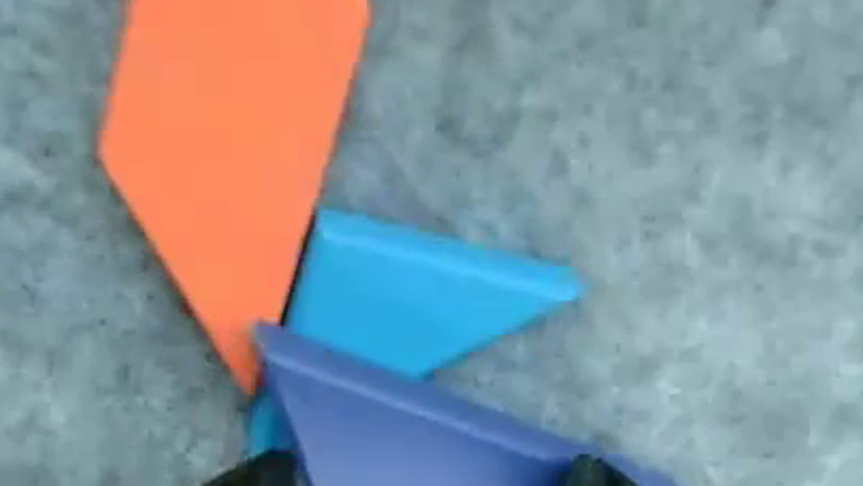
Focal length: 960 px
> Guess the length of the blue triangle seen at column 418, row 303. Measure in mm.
close to 27 mm
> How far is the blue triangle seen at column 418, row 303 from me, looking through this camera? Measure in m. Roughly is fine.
0.11 m from the camera.
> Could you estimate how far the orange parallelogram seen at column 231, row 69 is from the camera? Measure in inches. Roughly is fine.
I'd estimate 4 in.
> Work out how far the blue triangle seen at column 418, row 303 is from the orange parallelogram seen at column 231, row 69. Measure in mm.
Close to 35 mm.
